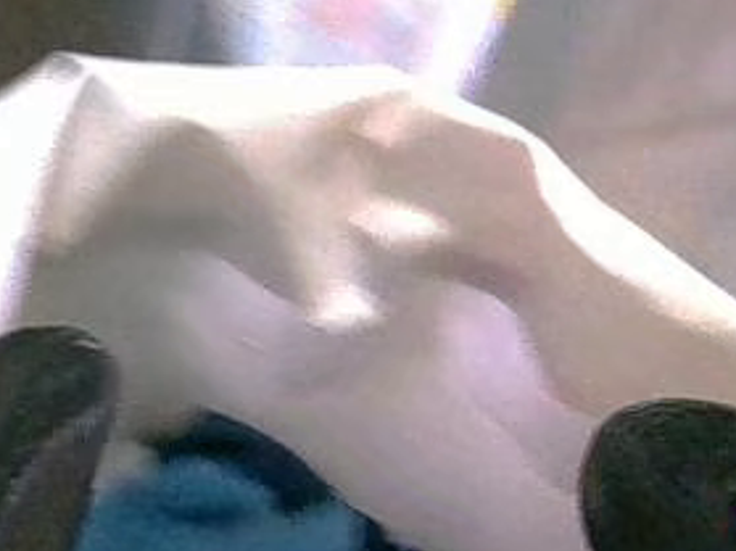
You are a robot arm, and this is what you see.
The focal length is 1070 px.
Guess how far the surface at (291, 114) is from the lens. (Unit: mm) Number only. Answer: 312
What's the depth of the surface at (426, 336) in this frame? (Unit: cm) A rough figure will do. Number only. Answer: 37
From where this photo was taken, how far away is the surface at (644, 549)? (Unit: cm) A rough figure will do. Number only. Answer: 9
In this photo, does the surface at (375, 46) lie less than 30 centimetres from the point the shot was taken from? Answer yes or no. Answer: no
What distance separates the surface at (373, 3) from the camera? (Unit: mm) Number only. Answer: 491
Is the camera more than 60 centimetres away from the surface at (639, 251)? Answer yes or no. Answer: no
